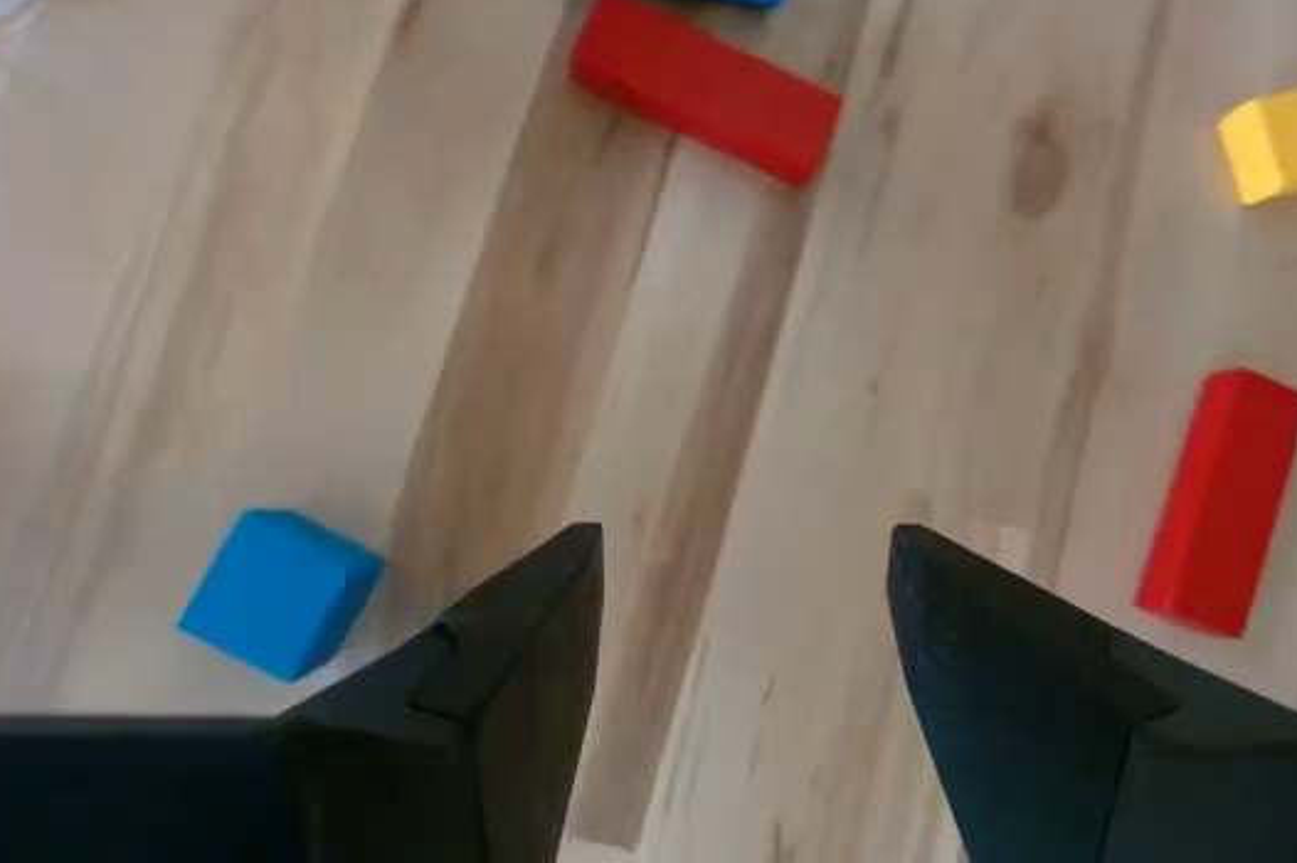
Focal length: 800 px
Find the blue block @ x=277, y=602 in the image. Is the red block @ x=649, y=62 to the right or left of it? right
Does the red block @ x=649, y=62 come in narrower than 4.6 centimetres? yes
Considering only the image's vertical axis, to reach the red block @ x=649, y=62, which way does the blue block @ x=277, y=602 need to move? up
